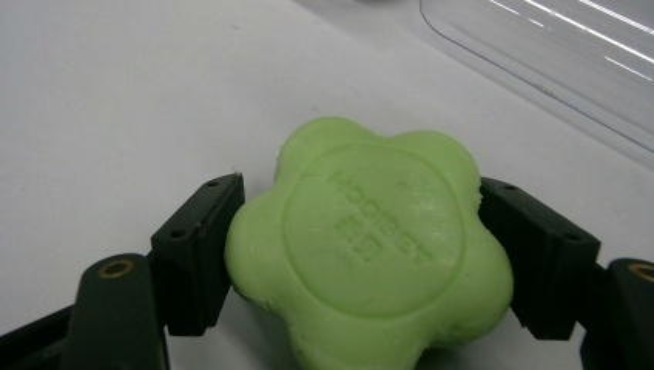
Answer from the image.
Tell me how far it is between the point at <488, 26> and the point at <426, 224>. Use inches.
Approx. 4.7 in
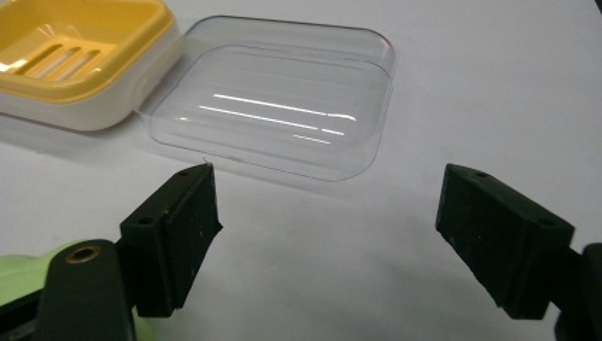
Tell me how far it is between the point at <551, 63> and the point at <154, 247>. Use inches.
Approx. 9.2 in
